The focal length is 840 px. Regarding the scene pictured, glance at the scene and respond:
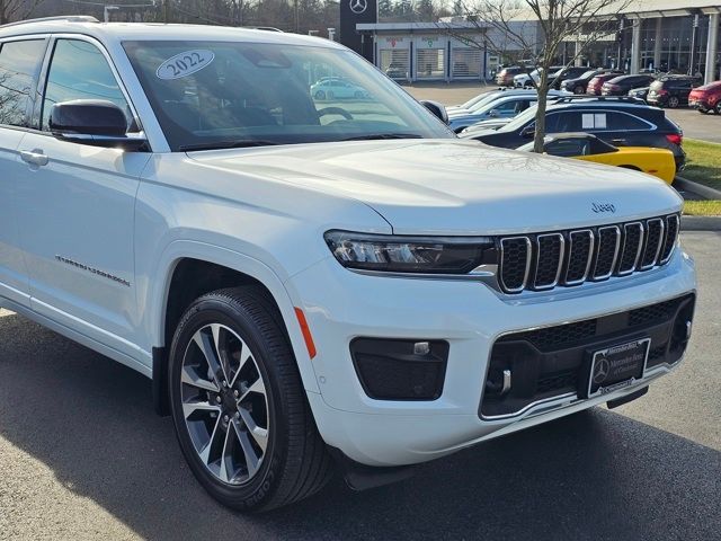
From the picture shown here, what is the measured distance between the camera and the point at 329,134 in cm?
420

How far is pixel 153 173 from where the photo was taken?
11.9 feet

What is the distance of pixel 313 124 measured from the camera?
4.25 meters

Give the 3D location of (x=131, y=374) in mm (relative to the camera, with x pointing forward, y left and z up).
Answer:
(5066, 1379, -627)

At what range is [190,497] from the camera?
3.60m

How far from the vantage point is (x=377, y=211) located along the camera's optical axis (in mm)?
2844

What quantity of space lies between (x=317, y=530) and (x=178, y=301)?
1152 millimetres

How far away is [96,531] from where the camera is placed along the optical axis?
132 inches

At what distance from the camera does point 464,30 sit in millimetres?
20734

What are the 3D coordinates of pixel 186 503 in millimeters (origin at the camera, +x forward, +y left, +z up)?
(3545, 732, -979)

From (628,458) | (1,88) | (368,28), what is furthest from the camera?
(368,28)

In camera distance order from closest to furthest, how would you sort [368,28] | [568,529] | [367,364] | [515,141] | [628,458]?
[367,364], [568,529], [628,458], [515,141], [368,28]

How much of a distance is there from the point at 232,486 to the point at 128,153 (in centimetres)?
154

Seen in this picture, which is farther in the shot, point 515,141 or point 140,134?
point 515,141

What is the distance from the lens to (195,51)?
4.23 metres

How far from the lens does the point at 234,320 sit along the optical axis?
3.17 m

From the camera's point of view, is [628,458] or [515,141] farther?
[515,141]

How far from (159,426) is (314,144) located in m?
1.65

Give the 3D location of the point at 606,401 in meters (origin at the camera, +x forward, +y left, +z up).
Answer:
(3.41, -1.00, -0.53)

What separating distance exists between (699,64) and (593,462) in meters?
54.9

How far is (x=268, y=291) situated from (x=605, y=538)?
5.32 feet

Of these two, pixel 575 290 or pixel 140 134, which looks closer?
pixel 575 290

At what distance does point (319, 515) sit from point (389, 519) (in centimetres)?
29
